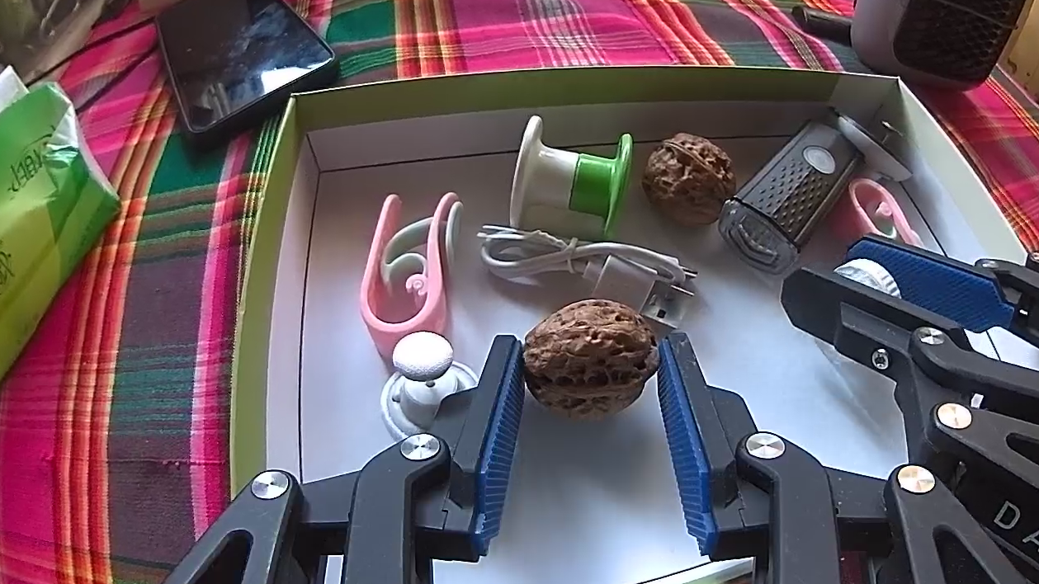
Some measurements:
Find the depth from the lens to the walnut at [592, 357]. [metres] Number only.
0.11
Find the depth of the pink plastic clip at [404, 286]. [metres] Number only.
0.13
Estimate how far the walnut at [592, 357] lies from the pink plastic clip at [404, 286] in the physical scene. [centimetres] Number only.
5
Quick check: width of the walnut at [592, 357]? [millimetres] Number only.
30
